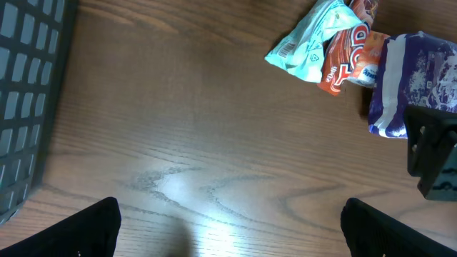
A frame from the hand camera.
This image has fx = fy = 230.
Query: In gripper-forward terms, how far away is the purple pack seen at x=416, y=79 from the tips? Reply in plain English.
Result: The forward offset of the purple pack seen at x=416, y=79 from the gripper's fingertips along the gripper's axis is 207 mm.
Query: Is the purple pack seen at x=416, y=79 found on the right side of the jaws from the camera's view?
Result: yes
